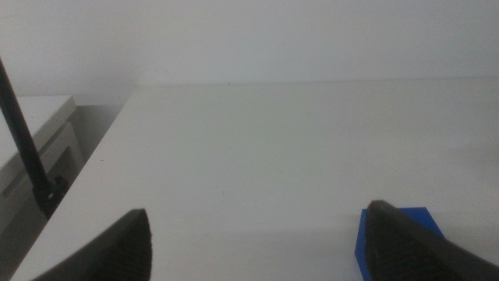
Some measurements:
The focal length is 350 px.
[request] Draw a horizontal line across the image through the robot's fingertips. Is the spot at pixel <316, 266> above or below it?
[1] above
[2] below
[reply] [2]
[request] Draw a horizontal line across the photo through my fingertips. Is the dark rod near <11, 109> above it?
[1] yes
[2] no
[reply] [1]
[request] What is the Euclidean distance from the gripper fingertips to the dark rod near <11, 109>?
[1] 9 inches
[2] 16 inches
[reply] [2]
